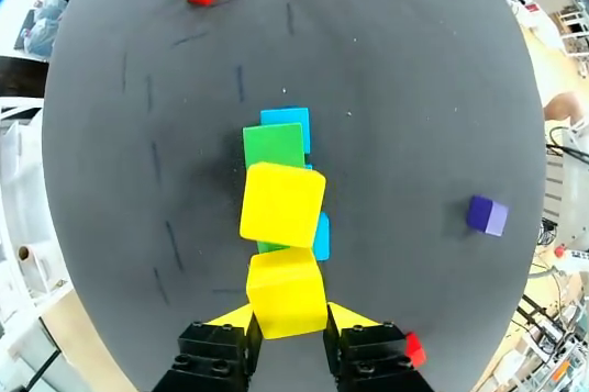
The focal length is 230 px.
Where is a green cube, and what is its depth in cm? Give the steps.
Location: (275, 144)
Opposite edges: (244, 145), (302, 145)
Apparent size = 302 − 244 = 58 px
Real size ≈ 2.9 cm
Distance from the camera = focal length × real size ÷ apparent size = 230 × 2.9 ÷ 58 = 11.5 cm
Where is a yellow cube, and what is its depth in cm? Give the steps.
Location: (285, 281)
Opposite edges: (250, 299), (322, 286)
Apparent size = √((322 − 250)² + (299 − 286)²) = 73 px
Real size ≈ 3.0 cm
Distance from the camera = focal length × real size ÷ apparent size = 230 × 3.0 ÷ 73 = 9.5 cm
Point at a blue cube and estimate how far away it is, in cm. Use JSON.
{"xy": [295, 114], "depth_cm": 13.5}
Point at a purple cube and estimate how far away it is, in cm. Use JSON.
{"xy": [487, 215], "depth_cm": 15.2}
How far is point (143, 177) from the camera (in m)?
0.17
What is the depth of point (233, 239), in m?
0.19
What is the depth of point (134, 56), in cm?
14.2
